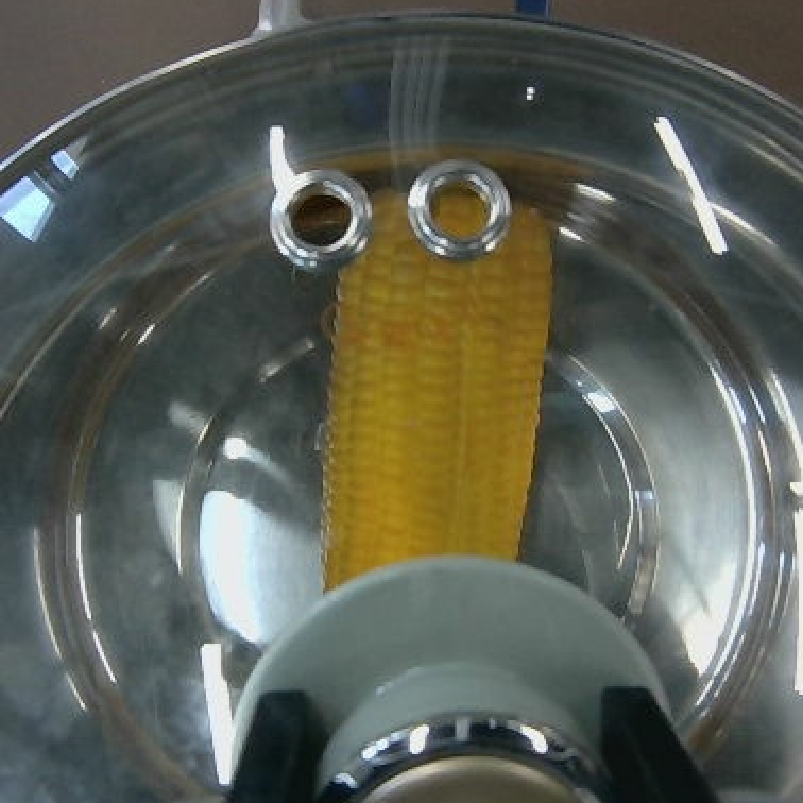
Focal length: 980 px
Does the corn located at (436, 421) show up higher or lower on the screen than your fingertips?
The corn located at (436, 421) is higher in the picture.
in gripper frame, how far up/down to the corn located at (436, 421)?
The gripper should go 1.7 inches up.
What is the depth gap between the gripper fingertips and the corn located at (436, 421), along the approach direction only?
2.6 inches in the pointing direction.
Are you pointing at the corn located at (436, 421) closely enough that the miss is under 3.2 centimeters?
no
